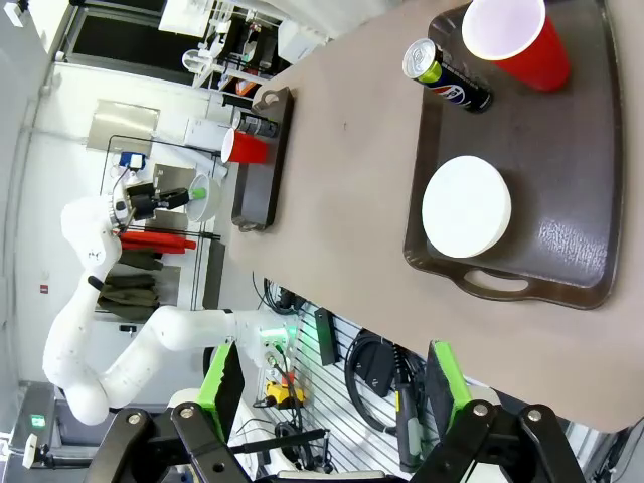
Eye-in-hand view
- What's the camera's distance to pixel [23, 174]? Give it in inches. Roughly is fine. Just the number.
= 133
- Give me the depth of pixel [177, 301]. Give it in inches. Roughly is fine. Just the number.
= 168
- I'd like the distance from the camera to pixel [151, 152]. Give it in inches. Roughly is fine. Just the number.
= 164
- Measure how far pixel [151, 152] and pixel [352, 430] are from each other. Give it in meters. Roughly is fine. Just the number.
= 4.37
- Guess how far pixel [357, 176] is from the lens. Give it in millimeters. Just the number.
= 643
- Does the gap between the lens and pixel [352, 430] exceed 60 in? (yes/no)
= No.
